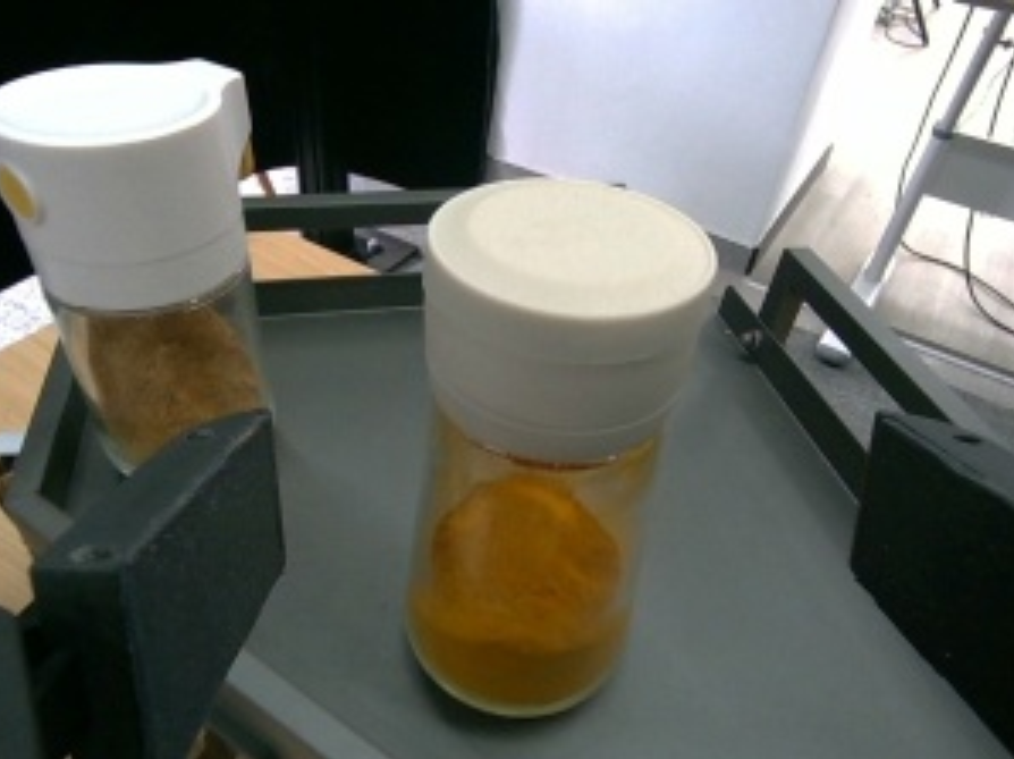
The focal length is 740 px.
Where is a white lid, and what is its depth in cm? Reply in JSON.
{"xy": [113, 141], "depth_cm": 17.1}
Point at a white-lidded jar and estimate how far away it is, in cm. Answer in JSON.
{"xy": [569, 263], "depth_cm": 13.1}
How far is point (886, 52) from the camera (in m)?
3.405
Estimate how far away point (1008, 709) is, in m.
0.074
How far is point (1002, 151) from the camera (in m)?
1.662
